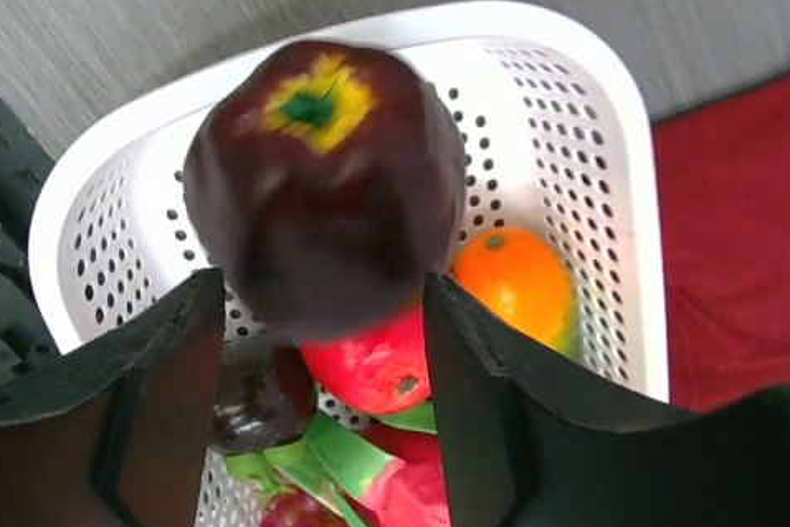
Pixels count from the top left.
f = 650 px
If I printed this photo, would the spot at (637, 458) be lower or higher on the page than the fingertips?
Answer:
The spot at (637, 458) is lower in the photo.
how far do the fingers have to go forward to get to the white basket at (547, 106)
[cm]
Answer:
Looks like 13.4 centimetres.
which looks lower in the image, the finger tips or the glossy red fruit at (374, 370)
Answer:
The glossy red fruit at (374, 370) is lower in the image.
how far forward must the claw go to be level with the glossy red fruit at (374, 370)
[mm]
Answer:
Approximately 44 millimetres.
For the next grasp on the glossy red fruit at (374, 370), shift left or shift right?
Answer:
Right!
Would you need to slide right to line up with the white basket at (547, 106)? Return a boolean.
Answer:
true
